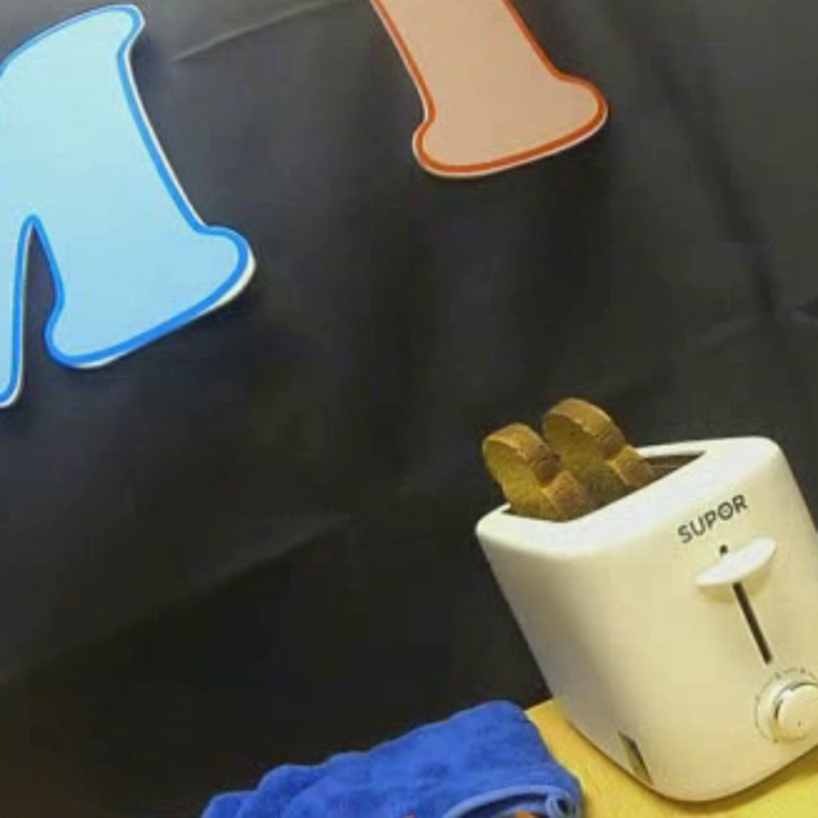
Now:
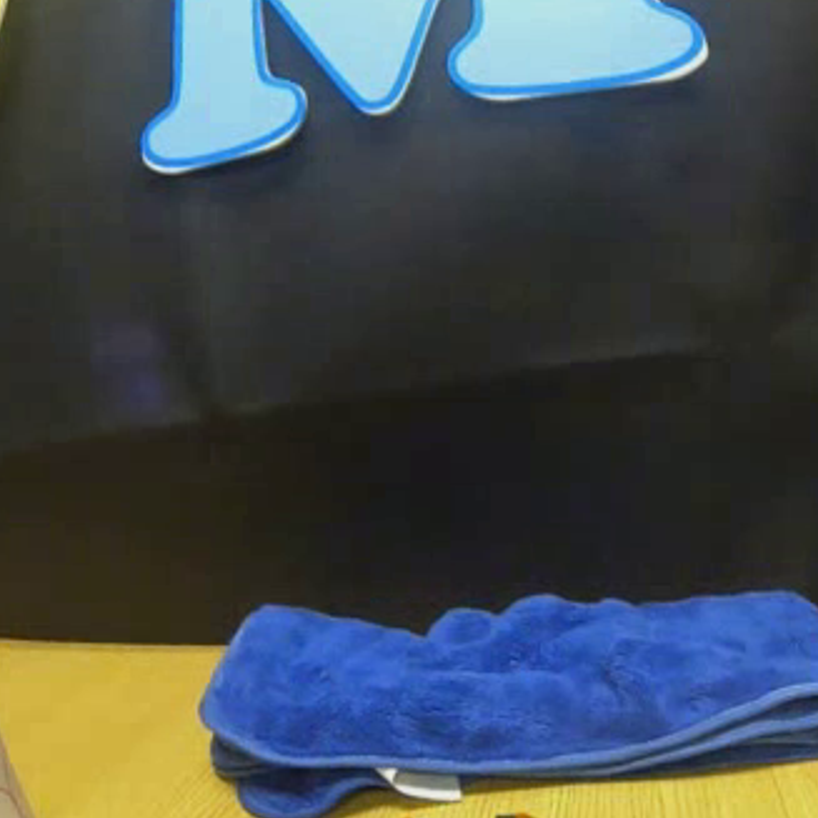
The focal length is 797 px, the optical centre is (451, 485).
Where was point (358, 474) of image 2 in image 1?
[108, 705]
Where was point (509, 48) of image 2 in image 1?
[91, 312]
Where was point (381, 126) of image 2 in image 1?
[13, 414]
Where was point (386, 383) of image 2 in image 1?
[97, 628]
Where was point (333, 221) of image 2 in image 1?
[7, 504]
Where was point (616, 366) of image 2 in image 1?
[271, 560]
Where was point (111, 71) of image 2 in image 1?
out of view
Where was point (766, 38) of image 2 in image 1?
[313, 214]
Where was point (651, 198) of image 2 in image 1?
[249, 408]
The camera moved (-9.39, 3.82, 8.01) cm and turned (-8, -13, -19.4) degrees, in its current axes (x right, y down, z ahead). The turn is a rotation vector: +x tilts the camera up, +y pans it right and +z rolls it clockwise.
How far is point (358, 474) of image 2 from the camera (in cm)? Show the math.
Same point in image 1: (108, 705)
Lens distortion: too large to triangulate
Estimated depth ≈ 47.2 cm
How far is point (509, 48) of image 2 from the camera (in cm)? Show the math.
Same point in image 1: (91, 312)
Lens distortion: too large to triangulate
Estimated depth ≈ 40.6 cm
